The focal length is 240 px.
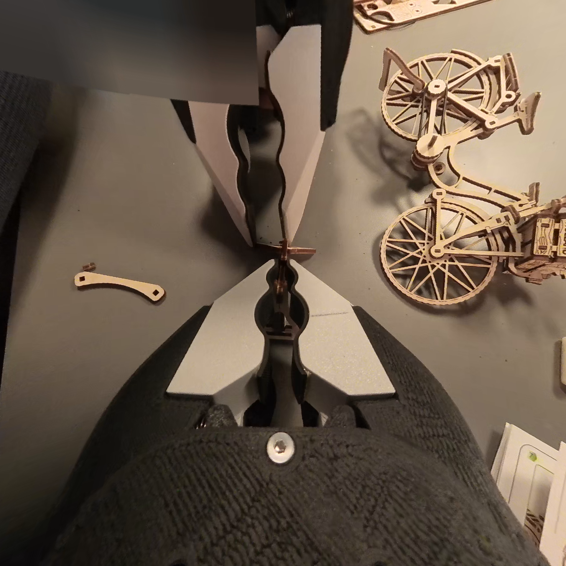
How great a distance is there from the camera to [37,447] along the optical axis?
12.4 centimetres

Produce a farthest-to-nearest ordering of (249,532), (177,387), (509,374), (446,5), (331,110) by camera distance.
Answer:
1. (446,5)
2. (509,374)
3. (331,110)
4. (177,387)
5. (249,532)

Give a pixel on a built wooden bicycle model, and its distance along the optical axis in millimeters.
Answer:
(444, 260), 149 millimeters

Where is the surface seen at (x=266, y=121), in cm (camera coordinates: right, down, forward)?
(-1.3, -13.3, 19.6)

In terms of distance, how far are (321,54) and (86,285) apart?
0.182m

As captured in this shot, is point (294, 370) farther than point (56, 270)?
No

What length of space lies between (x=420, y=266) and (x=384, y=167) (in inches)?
3.39

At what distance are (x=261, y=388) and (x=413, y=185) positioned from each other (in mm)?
183

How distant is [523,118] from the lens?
15.0 centimetres

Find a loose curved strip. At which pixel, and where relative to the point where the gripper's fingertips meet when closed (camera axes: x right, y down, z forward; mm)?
(121,282), offset (-100, 13, -5)

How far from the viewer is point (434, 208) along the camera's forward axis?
0.507 ft

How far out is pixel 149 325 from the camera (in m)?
0.144

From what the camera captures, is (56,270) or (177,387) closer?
(177,387)

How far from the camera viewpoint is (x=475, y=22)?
0.240m

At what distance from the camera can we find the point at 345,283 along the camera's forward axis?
155 mm

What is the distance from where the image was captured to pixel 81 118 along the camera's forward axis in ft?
0.626

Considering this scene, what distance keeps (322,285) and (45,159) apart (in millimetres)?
228

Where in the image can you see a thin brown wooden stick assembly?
(279, 291)

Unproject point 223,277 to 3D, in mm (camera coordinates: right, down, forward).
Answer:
(-39, -4, 155)

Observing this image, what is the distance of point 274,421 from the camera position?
0.428 ft
